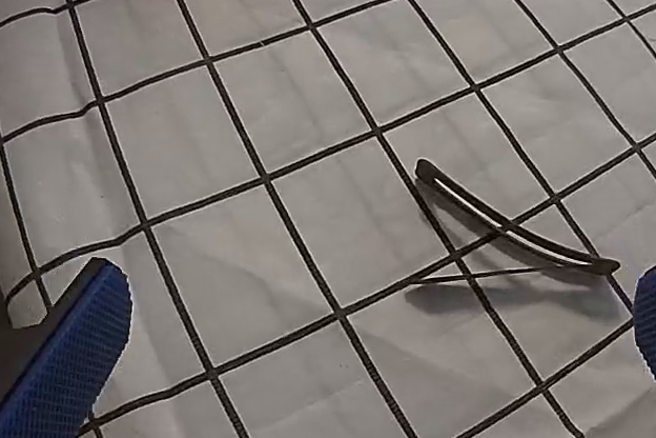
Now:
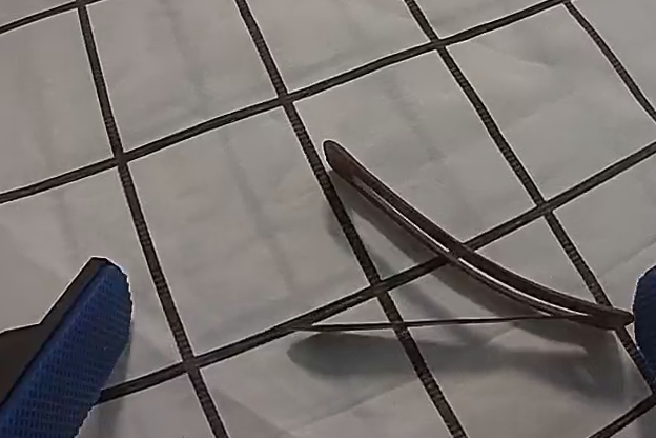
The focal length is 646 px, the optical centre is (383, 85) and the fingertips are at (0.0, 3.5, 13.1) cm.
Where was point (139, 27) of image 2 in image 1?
[260, 80]
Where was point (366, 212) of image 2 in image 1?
[444, 205]
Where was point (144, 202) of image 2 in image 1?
[289, 208]
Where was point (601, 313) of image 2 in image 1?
[596, 263]
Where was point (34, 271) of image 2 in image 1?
[216, 264]
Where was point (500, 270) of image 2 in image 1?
[534, 236]
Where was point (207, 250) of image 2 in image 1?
[340, 237]
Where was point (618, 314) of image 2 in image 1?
[606, 263]
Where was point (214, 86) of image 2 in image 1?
[326, 124]
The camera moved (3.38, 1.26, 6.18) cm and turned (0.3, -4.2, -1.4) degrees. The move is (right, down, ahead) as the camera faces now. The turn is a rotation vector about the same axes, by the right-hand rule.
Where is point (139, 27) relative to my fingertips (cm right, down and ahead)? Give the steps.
Same point in image 1: (260, 80)
Lens distortion: noticeable, but triangulation still works here
Without the rotation = (260, 80) rotated by (-0.3, 4.2, 1.4) degrees = (309, 81)
Shift in x = 309 - 139 = 170 px
Pixels from centre = 309 - 383 = -74 px
Depth = (focal length * move right - pixels from centre * move ahead) / shift = (646 * 3.38 - (-74) * 6.18) / 170 = (2183.48 - (-457.32)) / 170 = 2640.8 / 170 = 15.5 cm
Right of the camera: about -6.2 cm
Down from the camera: about -1.5 cm
Offset = (right, down, depth) - fingertips = (-6.2, -1.5, 15.5) - (0.0, 3.5, 13.1) = (-6.2, -5.0, 2.4) cm
Would the fingertips close on that exact spot? no
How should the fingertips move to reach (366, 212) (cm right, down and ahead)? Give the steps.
Same point in image 1: (444, 205)
Lens distortion: small
Without the rotation = (444, 205) rotated by (-0.3, 4.2, 1.4) degrees = (489, 212)
Shift in x = 489 - 366 = 123 px
Pixels from centre = 489 - 383 = 106 px
Depth = (focal length * move right - pixels from centre * move ahead) / shift = (646 * 3.38 - 106 * 6.18) / 123 = (2183.48 - 655.08) / 123 = 1528.4 / 123 = 12.4 cm
Right of the camera = (x - centre x) * depth / focal length = (366 - 383) * 12.4 / 646 = -0.3 cm
Down from the camera = (y - centre y) * depth / focal length = (212 - 85) * 12.4 / 646 = 2.4 cm
Offset = (right, down, depth) - fingertips = (-0.3, 2.4, 12.4) - (0.0, 3.5, 13.1) = (-0.3, -1.1, -0.7) cm
Would the fingertips close on that exact spot? maybe
